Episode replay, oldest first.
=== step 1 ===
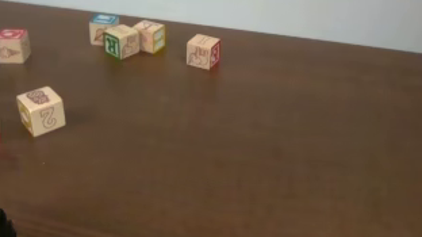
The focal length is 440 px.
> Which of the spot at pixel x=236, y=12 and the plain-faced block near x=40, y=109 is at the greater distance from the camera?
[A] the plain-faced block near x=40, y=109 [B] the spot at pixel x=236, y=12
B
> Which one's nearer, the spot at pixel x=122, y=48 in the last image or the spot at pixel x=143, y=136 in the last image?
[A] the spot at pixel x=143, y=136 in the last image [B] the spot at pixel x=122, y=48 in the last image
A
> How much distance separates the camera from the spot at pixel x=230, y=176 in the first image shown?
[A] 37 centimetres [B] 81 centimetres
A
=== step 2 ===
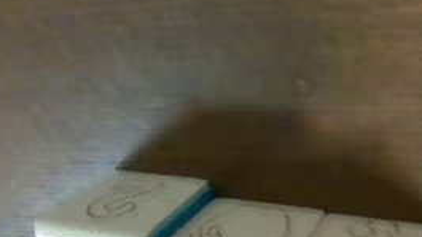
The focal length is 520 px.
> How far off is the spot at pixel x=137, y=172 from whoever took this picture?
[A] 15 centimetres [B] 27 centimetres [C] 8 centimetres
A
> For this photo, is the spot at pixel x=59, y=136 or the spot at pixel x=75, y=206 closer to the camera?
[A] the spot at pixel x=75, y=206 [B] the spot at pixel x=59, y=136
A
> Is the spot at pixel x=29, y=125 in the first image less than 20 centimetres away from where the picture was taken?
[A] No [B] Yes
A
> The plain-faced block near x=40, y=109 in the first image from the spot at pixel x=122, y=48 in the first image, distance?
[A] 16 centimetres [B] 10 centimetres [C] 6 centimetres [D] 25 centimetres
A
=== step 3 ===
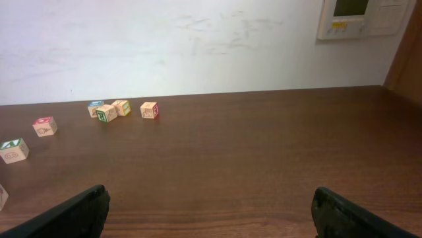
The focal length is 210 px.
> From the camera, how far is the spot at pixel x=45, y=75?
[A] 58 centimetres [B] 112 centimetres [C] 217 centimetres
A
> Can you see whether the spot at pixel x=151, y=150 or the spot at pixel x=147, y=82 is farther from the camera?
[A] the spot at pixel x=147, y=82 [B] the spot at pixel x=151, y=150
A
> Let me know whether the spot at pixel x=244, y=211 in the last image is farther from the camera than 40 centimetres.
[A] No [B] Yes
A
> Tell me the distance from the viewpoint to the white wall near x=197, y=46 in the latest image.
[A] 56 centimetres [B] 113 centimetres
A
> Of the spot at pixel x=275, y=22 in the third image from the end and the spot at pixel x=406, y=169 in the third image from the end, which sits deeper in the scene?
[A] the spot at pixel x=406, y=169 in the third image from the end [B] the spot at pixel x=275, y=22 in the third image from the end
B
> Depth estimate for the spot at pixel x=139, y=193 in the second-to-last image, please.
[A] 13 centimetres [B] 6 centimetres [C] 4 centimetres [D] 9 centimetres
A
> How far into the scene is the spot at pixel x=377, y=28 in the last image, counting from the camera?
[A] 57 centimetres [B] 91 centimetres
A
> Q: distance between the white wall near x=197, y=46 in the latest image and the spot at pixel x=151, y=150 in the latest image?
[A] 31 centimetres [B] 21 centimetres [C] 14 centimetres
A
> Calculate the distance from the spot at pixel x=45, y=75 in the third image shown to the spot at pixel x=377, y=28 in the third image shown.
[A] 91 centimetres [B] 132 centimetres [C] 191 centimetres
A
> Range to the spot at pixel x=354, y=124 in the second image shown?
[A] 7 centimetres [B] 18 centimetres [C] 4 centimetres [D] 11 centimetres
D
